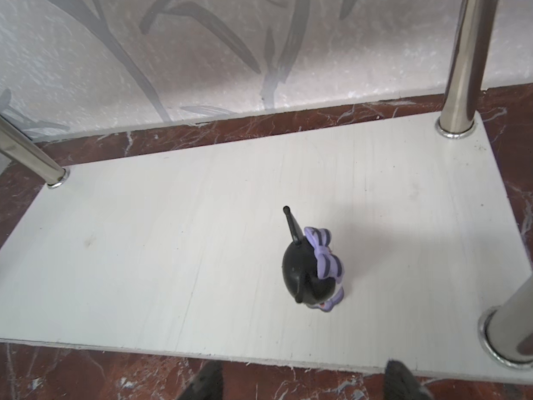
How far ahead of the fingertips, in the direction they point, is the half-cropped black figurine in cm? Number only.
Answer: 6.6
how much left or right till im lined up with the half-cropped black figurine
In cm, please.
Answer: right by 0.5
